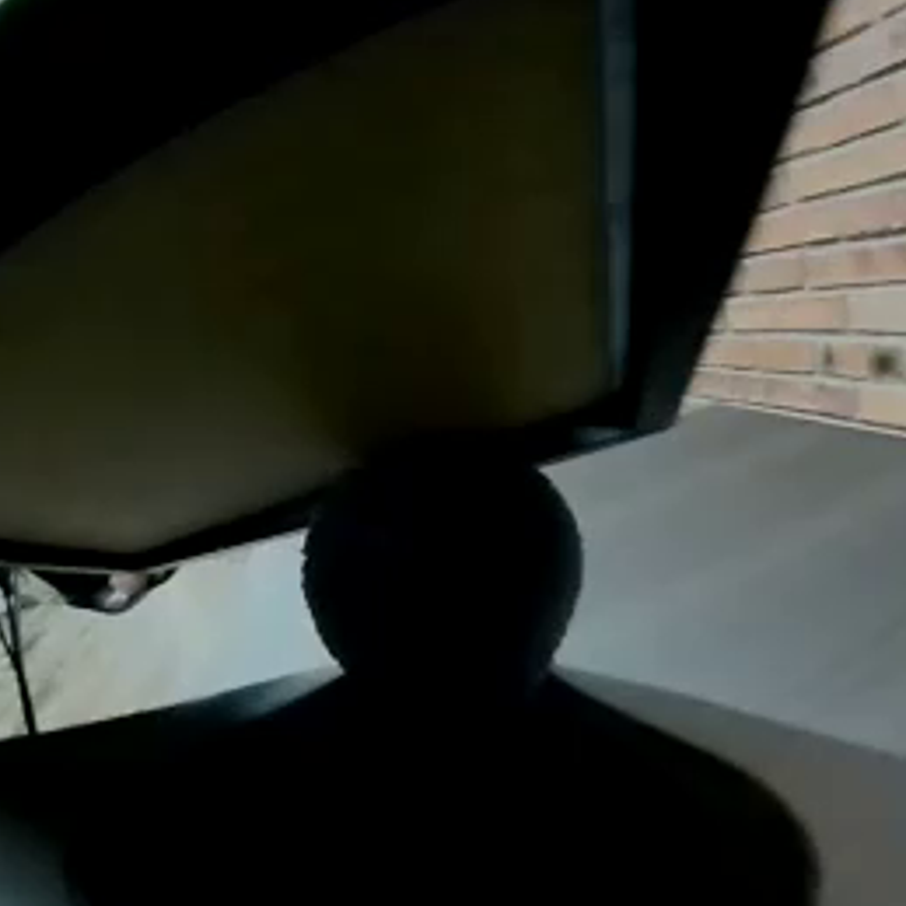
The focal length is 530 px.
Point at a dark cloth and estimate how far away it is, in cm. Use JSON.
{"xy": [442, 554], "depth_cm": 7.4}
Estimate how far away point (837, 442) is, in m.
0.590
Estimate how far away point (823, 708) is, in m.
0.242
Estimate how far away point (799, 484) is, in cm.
51.7
